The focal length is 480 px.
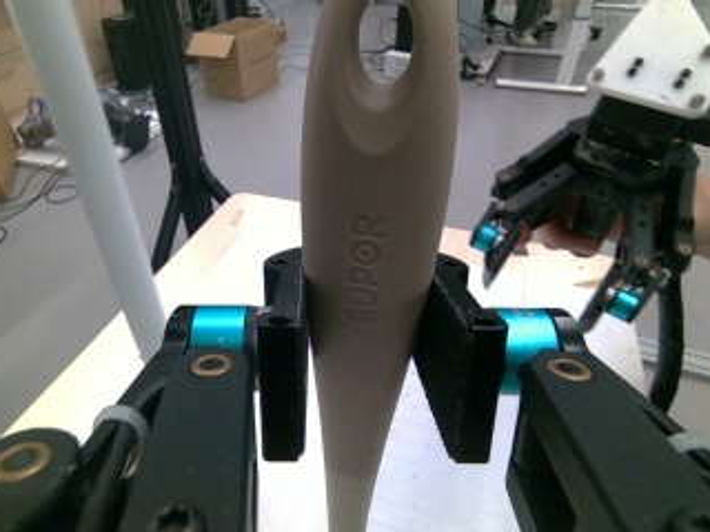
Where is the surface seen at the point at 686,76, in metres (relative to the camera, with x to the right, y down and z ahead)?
(0.159, -0.091, 0.244)

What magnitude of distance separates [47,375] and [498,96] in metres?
2.687

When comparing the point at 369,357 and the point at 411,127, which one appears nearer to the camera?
the point at 411,127

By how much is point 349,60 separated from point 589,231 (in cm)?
31.5

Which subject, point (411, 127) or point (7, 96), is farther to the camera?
point (7, 96)

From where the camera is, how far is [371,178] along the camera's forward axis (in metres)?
0.077

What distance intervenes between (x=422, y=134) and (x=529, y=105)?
300.2cm

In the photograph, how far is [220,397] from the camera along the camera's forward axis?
2.44 inches

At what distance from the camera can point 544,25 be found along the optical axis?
3.811 m

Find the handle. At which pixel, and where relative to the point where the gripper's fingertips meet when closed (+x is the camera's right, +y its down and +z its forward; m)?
[367,275], offset (0.002, -0.006, -0.028)

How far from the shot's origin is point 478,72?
10.021 ft

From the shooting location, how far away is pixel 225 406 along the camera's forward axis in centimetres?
6.1

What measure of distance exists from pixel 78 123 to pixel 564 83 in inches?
129.79

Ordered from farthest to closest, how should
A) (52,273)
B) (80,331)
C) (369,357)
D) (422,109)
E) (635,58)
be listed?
(52,273)
(80,331)
(635,58)
(369,357)
(422,109)

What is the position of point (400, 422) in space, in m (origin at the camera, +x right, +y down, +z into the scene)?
(0.042, 0.148, 0.460)

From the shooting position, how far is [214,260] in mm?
652

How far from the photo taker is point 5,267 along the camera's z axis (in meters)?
1.579

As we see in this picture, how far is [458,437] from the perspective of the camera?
8.3 cm
